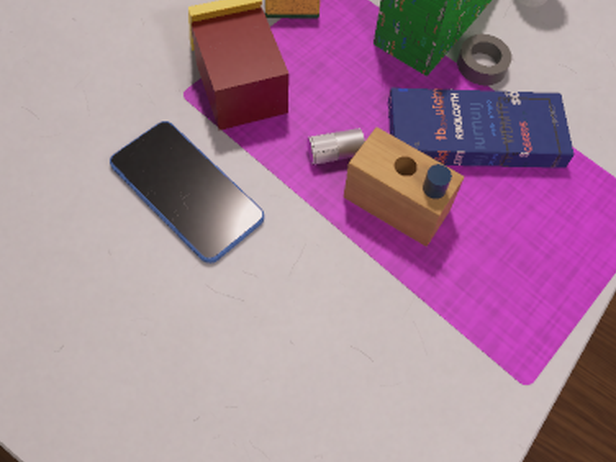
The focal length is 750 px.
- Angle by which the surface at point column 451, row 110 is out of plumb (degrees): 90
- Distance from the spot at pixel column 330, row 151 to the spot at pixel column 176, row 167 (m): 0.139
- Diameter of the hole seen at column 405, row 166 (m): 0.020
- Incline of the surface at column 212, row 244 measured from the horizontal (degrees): 1
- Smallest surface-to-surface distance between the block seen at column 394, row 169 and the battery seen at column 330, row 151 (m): 0.005
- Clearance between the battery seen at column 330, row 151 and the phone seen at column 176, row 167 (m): 0.064
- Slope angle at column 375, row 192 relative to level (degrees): 90
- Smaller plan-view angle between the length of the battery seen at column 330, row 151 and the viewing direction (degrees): 72
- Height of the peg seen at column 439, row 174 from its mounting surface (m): 0.023
